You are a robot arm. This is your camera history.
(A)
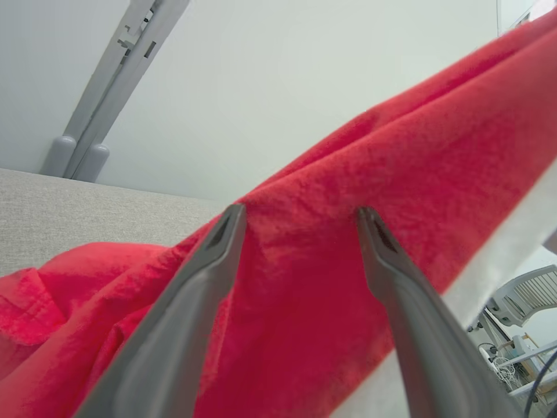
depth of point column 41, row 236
27.8 cm.

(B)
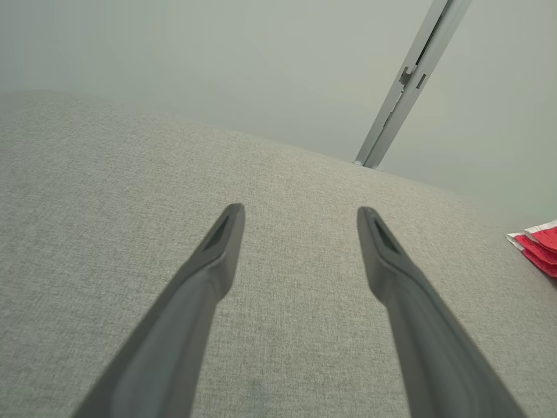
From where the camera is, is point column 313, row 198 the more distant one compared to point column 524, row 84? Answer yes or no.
No.

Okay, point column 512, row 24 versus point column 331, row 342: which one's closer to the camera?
Point column 331, row 342.

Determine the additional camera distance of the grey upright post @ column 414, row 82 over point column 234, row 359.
45.1 cm.

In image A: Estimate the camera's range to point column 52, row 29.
42.2 cm.

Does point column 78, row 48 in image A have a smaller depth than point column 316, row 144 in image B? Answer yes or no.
Yes.

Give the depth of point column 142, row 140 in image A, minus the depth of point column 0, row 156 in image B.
41.7 cm.

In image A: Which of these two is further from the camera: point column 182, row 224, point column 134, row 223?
Point column 182, row 224.

